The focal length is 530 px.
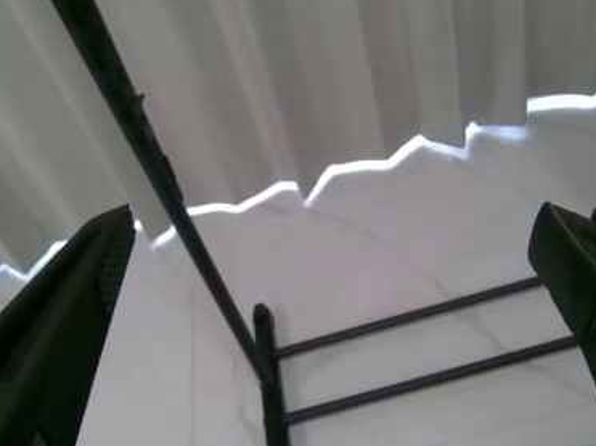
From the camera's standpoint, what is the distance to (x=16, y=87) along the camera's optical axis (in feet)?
3.799

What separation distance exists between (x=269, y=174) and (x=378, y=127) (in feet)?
1.031

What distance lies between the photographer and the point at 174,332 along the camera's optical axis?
3.742 ft

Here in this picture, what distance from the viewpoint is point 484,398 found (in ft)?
2.804

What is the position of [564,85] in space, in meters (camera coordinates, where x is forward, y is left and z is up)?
(1.388, -0.707, 0.364)

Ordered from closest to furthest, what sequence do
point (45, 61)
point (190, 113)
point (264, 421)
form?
point (264, 421), point (45, 61), point (190, 113)

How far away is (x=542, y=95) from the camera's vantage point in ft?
4.609

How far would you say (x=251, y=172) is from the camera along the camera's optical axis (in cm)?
140.0

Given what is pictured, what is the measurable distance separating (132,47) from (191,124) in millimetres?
226

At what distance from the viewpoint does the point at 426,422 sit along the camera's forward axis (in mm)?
847

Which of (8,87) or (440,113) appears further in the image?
(440,113)

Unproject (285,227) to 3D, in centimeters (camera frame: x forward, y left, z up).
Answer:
(133.1, 3.2, -1.2)

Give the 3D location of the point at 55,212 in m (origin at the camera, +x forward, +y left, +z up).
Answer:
(1.377, 0.647, 0.027)

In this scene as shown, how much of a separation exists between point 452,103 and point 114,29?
0.818 m

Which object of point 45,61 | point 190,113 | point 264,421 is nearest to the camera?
point 264,421

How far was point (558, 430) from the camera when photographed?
78.6 centimetres

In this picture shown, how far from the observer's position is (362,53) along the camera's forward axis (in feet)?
4.068

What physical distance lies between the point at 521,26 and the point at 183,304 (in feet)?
3.339

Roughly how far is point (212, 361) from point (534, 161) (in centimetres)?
90.9

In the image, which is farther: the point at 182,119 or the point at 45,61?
the point at 182,119

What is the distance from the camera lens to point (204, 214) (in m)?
1.446

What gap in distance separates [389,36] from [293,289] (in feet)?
2.091

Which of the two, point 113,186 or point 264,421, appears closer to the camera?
point 264,421
